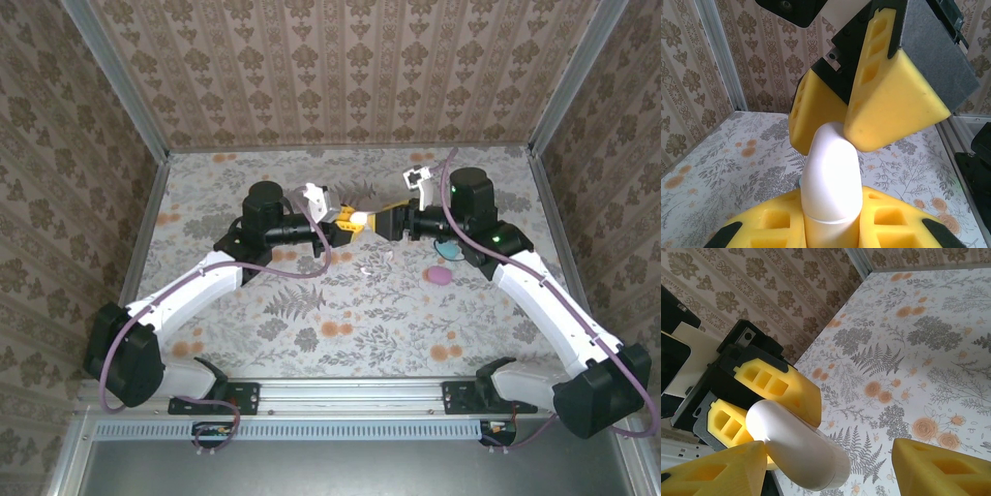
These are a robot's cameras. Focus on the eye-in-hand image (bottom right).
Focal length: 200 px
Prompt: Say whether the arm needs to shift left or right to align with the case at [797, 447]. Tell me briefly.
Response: In the photo, the case at [797, 447] is found to the left of the gripper.

